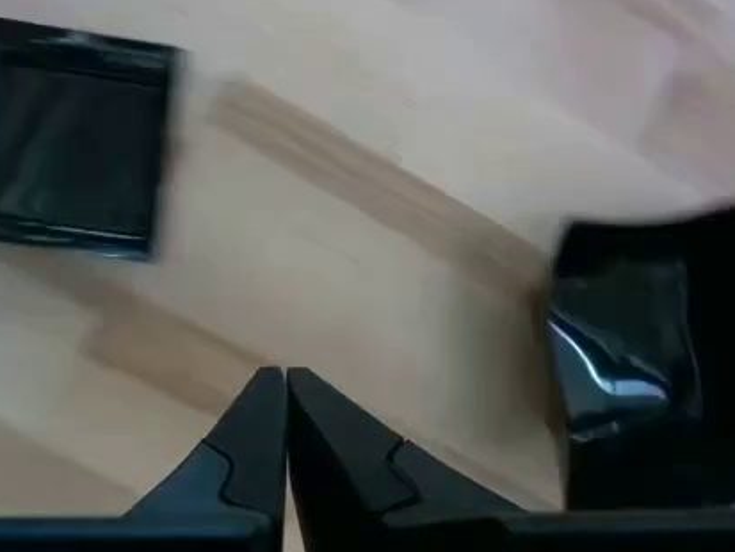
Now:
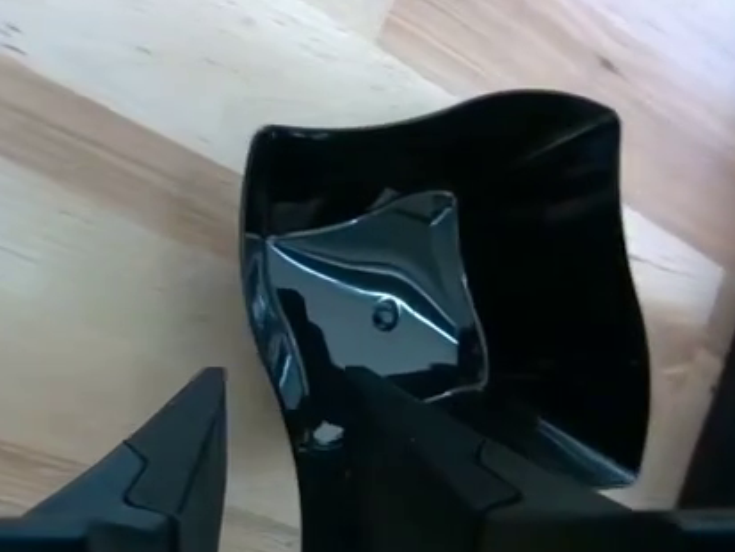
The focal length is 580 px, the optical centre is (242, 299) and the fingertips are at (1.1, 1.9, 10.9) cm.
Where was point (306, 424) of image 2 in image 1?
[589, 423]
